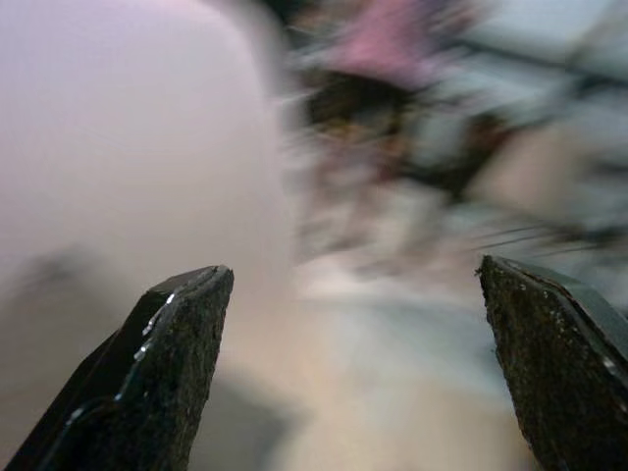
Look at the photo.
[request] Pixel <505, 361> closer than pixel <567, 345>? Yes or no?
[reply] No
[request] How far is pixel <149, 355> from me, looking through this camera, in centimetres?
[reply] 6 cm
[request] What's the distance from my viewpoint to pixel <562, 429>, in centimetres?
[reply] 7 cm
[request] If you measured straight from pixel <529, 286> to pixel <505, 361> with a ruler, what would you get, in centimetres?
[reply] 2 cm
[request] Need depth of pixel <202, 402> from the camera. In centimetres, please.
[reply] 9 cm
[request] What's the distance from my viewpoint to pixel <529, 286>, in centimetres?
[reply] 8 cm
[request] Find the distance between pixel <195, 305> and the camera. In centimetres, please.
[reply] 8 cm
